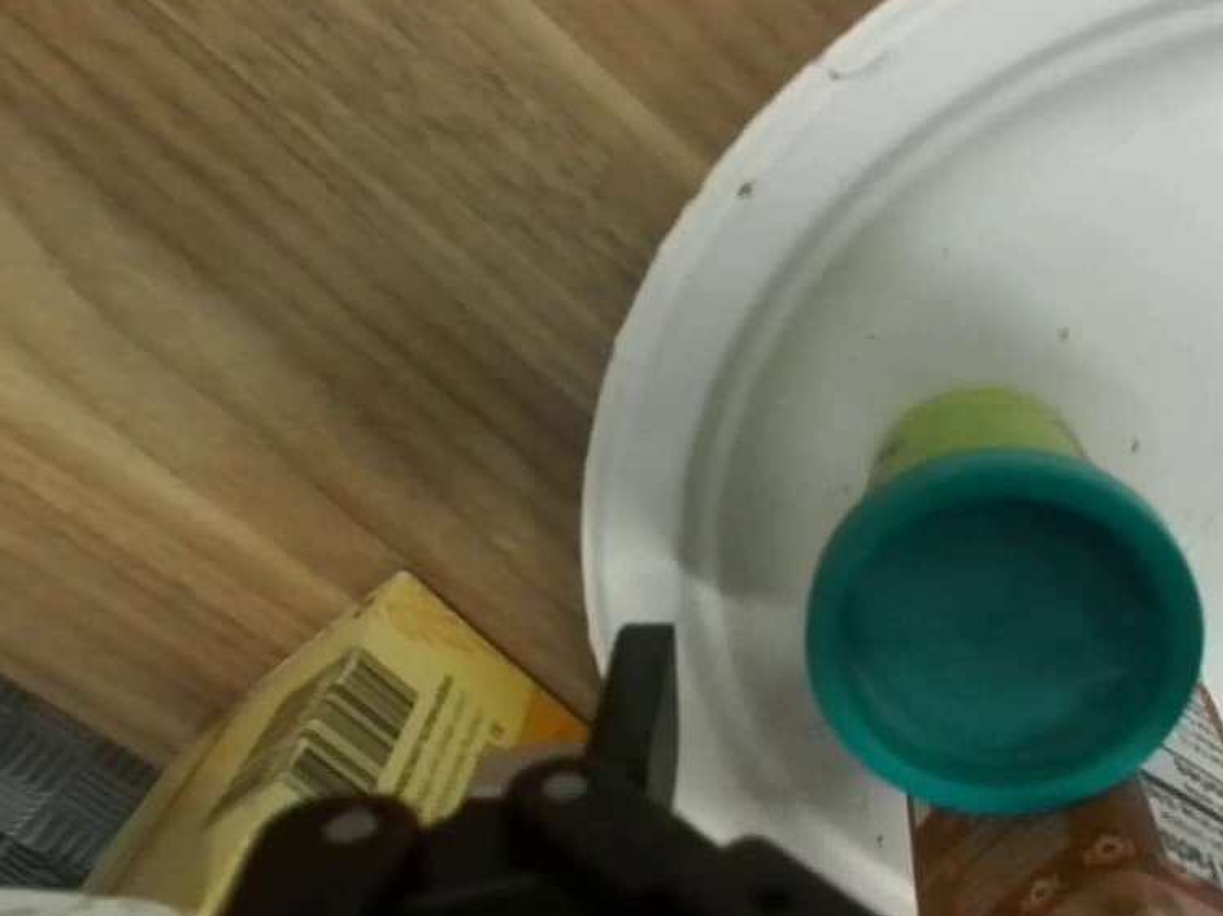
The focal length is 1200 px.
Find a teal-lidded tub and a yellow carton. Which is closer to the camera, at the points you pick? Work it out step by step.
Teal-lidded tub: pixel (1005, 633), depth ≈ 15.1 cm
Yellow carton: pixel (436, 773), depth ≈ 19.4 cm
Depths: 15.1 < 19.4
Answer: teal-lidded tub
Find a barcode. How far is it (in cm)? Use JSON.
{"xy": [356, 717], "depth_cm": 18.6}
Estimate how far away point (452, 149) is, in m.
0.18
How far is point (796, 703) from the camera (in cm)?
22.4
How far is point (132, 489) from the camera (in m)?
0.21
